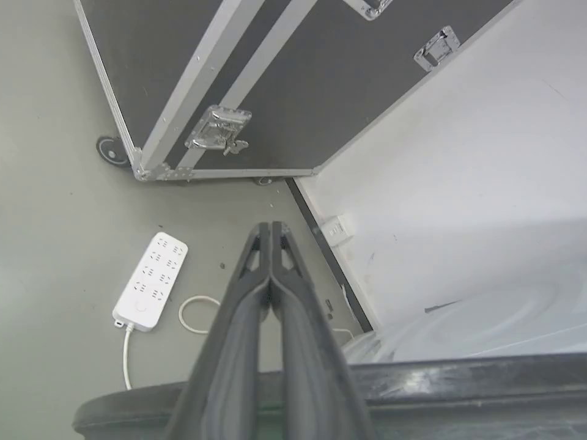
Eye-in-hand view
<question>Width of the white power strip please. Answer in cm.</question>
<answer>10.1 centimetres</answer>
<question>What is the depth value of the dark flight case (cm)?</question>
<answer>78.1 centimetres</answer>
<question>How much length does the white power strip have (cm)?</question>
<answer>25.0 centimetres</answer>
